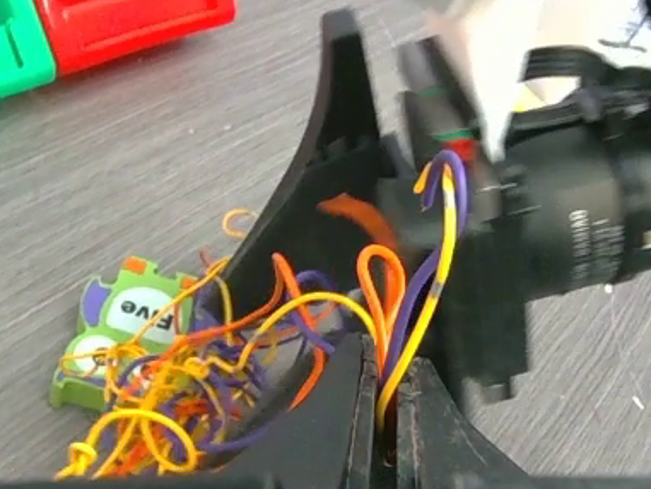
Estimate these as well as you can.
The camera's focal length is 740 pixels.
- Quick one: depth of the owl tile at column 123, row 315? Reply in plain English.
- 312 mm, roughly.
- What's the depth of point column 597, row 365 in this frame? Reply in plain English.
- Approximately 411 mm.
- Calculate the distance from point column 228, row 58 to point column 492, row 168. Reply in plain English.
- I'd say 325 mm.
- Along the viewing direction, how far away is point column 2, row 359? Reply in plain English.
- Maybe 303 mm.
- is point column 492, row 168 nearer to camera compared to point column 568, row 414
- yes
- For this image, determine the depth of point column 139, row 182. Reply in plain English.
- Point column 139, row 182 sits about 382 mm away.
